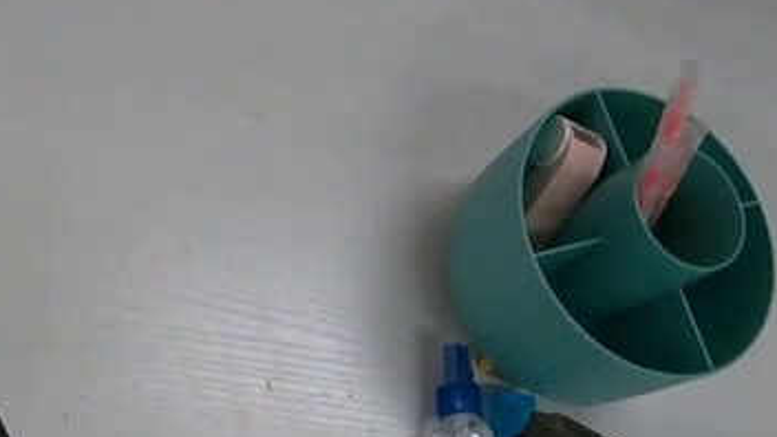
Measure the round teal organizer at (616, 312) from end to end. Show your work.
True span ≈ 15.8 cm
Opposite edges: (490, 359), (734, 159)
Span in the image = √((734 - 490)² + (359 - 159)²) = 315 px
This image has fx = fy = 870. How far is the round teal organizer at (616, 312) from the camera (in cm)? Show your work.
Depth = focal length · true span / span in the image = 870 · 15.8 / 315 = 43.6 cm
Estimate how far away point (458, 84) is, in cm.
51.5
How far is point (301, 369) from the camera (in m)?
0.434
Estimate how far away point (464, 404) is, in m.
0.434
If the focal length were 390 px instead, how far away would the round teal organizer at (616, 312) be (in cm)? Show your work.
Depth = focal length · true span / span in the image = 390 · 15.8 / 315 = 19.6 cm
